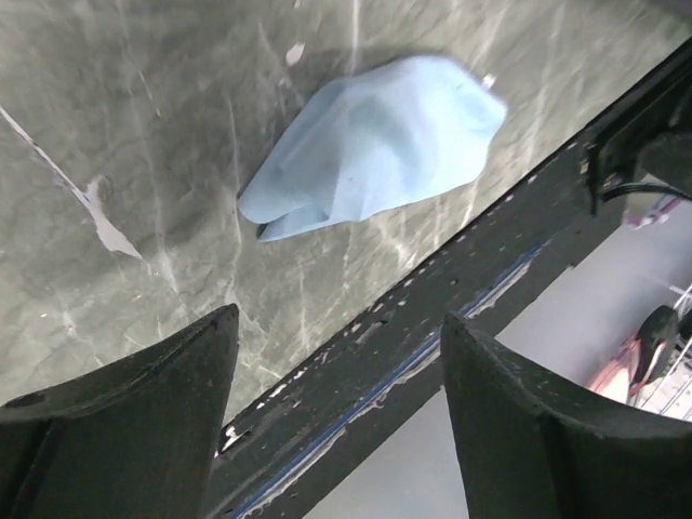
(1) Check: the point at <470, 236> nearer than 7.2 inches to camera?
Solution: No.
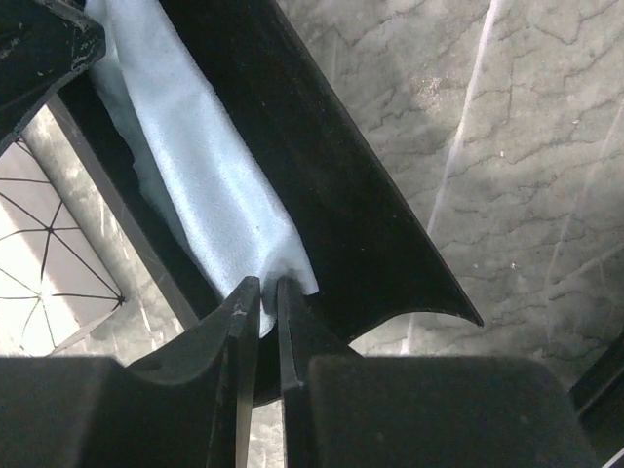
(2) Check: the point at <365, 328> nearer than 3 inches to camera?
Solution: No.
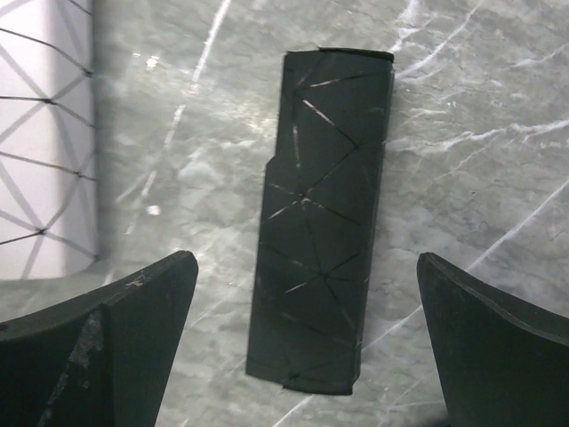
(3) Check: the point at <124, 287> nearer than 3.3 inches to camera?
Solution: No.
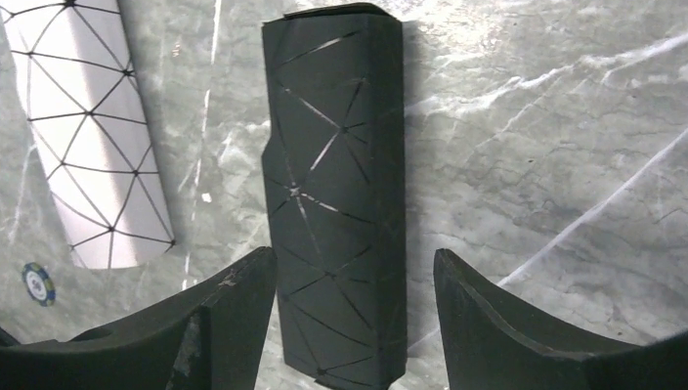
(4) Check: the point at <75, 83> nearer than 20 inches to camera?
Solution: Yes.
